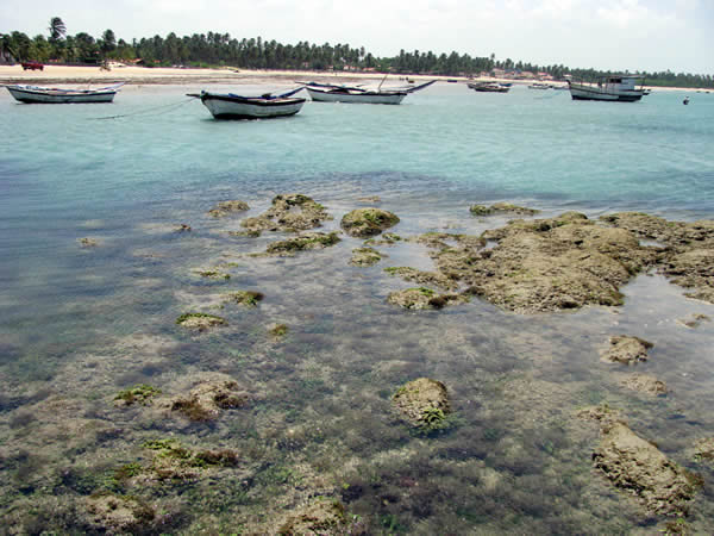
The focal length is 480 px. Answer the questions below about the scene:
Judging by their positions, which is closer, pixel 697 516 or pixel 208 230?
pixel 697 516

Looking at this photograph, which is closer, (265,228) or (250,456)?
(250,456)

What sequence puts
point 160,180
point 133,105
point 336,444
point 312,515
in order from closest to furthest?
point 312,515
point 336,444
point 160,180
point 133,105

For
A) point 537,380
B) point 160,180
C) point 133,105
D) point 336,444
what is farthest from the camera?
point 133,105

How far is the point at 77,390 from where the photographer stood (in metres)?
6.34

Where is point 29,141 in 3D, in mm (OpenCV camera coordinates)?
(-19897, -7692, 28844)

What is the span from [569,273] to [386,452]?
20.8 ft

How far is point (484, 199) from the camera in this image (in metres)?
18.4

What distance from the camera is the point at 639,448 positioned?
5.24 meters

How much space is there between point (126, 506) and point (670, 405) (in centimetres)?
662

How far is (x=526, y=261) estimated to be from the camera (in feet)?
34.5

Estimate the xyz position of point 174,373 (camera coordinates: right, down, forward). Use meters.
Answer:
(-2.59, 1.49, 6.73)

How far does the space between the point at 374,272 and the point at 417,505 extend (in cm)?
628

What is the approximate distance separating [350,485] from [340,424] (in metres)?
0.95

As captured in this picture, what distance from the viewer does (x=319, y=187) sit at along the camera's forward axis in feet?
64.8

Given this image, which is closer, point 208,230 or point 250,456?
point 250,456

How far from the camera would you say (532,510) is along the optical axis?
15.7 feet

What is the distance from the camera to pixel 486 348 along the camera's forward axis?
7625 millimetres

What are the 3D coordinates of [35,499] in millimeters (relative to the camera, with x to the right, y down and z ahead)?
(-3196, 2298, 4719)

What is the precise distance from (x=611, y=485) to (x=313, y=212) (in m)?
11.6

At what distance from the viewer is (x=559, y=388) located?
663 centimetres

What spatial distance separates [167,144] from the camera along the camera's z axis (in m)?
29.9

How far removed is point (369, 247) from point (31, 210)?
1076cm
